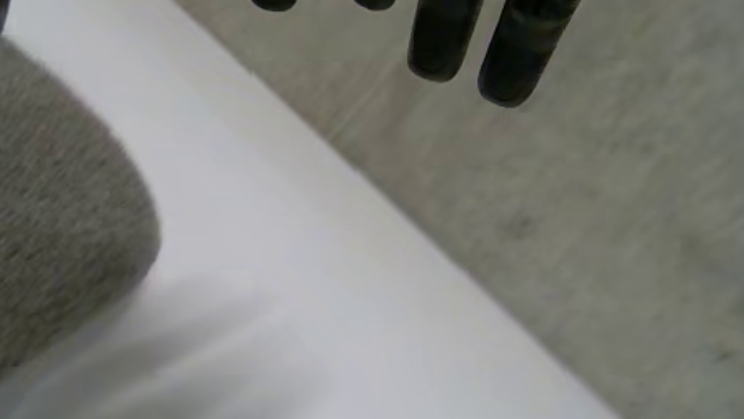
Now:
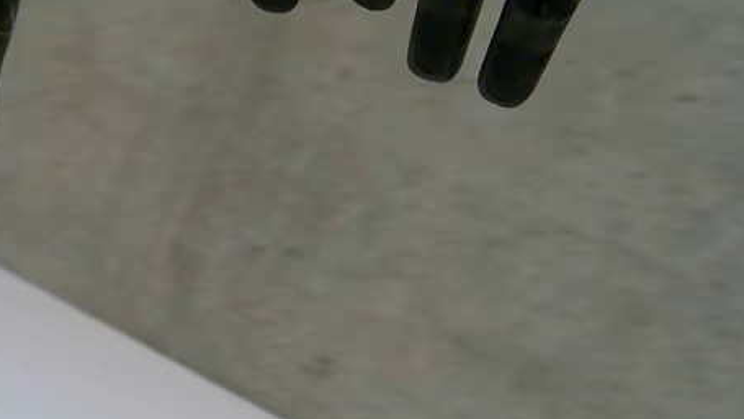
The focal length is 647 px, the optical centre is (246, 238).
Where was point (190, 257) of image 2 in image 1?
[416, 79]
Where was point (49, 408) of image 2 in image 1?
[257, 174]
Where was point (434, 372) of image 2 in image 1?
[645, 266]
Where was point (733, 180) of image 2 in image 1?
out of view
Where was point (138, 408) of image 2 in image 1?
[332, 204]
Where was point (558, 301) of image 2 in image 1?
out of view
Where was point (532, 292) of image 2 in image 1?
out of view
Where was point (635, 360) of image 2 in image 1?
out of view
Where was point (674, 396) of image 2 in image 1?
out of view
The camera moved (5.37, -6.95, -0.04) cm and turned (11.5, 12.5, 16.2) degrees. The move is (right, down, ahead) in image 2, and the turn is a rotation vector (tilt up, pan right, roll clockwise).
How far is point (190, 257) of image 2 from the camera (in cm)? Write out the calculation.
In image 1: (416, 79)
Lens distortion: small
With the camera's turn undone = (416, 79) rotated by (-11.5, -12.5, -16.2) degrees = (239, 194)
Shift in y = 194 - 257 = -63 px
Pixels from centre = 194 - 238 = -44 px
Depth = (focal length * move down - pixels from centre * move ahead) / shift = (647 * (-6.95) - (-44) * (-0.04)) / (-63) = (-4496.65 - 1.76) / (-63) = -4498.41 / (-63) = 71.4 cm
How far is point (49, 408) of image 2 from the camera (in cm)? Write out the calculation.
In image 1: (257, 174)
Lens distortion: small
With the camera's turn undone = (257, 174) rotated by (-11.5, -12.5, -16.2) degrees = (115, 323)
Shift in y = 323 - 408 = -85 px
Pixels from centre = 323 - 238 = 85 px
Depth = (focal length * move down - pixels from centre * move ahead) / shift = (647 * (-6.95) - 85 * (-0.04)) / (-85) = (-4496.65 - (-3.4)) / (-85) = -4493.25 / (-85) = 52.9 cm
